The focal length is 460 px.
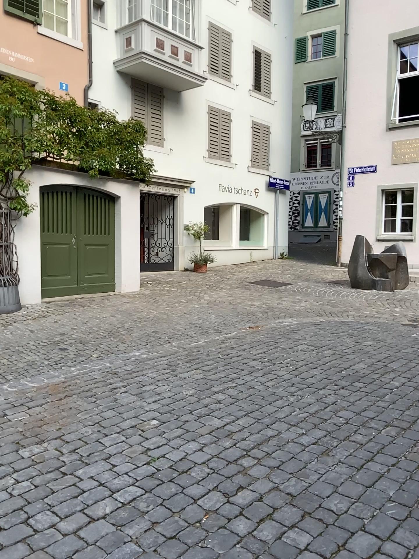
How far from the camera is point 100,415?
3.51 meters

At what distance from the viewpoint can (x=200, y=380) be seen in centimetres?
434

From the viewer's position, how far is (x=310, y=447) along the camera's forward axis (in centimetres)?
301

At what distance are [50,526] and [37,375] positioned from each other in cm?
240

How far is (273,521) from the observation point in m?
2.25

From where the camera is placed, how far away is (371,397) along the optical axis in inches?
153

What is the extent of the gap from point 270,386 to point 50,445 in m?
1.96

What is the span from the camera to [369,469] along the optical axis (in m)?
2.74

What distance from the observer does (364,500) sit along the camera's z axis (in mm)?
2432

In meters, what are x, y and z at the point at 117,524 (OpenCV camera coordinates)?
(-0.44, 1.18, 2.23)

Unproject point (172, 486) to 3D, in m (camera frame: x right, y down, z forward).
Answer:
(-0.21, 1.14, 2.54)

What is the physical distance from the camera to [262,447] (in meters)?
3.01

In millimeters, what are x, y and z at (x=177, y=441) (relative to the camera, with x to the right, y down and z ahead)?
(-224, 1086, 3092)

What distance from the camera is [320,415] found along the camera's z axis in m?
3.54

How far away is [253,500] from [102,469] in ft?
2.98
